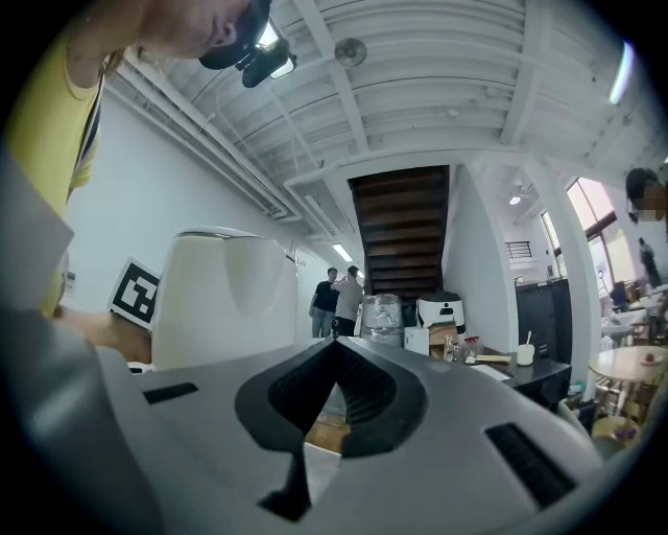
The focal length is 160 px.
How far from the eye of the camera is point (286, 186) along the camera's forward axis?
6.075 feet

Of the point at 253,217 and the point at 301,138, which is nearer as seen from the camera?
the point at 301,138

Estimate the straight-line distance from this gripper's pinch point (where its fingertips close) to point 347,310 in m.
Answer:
2.418

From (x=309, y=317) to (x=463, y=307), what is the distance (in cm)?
281.7

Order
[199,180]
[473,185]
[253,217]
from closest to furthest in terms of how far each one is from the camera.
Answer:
1. [473,185]
2. [199,180]
3. [253,217]

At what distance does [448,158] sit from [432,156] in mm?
191

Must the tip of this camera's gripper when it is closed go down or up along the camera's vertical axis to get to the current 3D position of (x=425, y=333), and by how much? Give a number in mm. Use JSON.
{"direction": "down", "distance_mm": 660}

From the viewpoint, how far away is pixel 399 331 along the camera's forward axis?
6.134ft

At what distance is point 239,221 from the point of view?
198.8cm

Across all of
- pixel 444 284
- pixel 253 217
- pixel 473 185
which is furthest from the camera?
pixel 444 284

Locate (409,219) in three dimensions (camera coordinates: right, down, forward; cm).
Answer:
(104.4, -62.2, 207.6)

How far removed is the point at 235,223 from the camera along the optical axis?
6.321 ft

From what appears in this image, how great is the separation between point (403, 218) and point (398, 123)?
1.222 metres

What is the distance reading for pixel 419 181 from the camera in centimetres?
173.6

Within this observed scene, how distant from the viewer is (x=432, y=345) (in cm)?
134.6

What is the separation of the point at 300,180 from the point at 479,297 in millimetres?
2403

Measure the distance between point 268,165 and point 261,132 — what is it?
51.5cm

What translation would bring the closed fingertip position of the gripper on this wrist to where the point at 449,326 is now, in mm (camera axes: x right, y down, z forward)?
(1183, 599, 1262)

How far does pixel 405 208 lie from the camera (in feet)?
6.843

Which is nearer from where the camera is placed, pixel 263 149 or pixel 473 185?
pixel 473 185

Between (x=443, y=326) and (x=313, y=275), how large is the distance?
281.8 cm

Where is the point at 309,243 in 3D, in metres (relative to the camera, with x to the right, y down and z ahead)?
(-0.613, -0.458, 3.589)

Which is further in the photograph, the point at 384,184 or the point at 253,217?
the point at 253,217

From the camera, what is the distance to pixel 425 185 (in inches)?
70.11

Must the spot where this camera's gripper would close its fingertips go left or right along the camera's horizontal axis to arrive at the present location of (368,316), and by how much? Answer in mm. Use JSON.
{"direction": "right", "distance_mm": 449}

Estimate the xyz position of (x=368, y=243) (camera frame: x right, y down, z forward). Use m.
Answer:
(0.552, -0.332, 2.592)

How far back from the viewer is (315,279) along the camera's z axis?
3.720 meters
